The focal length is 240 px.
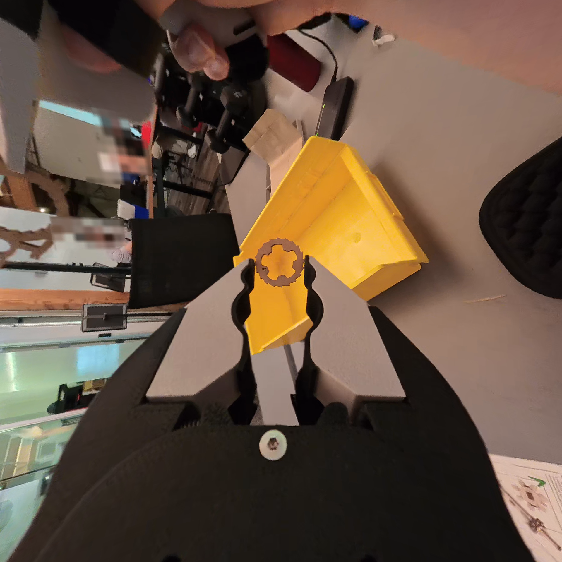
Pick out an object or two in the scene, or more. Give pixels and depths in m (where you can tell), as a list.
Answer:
- small toothed wooden ring [279,265]
- grey table [456,152]: 0.265 m
- yellow bin [334,231]: 0.404 m

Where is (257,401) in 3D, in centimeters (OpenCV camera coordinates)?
(-9.9, 51.1, 100.3)

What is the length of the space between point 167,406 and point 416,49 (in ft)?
1.562

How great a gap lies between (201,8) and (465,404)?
0.371m

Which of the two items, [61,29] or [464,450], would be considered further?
[61,29]

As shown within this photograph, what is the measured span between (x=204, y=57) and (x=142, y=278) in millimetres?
803

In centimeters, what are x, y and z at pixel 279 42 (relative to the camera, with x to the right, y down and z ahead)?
(-0.3, -46.1, 45.6)

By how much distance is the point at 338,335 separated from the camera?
0.081 m

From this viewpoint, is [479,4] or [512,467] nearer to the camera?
[479,4]

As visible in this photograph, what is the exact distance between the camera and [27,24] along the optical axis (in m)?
0.083

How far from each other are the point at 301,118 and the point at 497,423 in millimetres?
636

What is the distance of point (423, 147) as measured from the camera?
0.295 m

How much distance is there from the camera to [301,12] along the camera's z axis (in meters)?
0.127

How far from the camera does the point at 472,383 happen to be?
24.0cm

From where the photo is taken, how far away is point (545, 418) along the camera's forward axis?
198 mm

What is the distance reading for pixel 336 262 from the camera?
0.396 m

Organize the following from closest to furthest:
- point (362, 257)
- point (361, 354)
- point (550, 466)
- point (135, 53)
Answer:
point (361, 354)
point (135, 53)
point (550, 466)
point (362, 257)

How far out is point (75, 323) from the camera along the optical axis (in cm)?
368.5
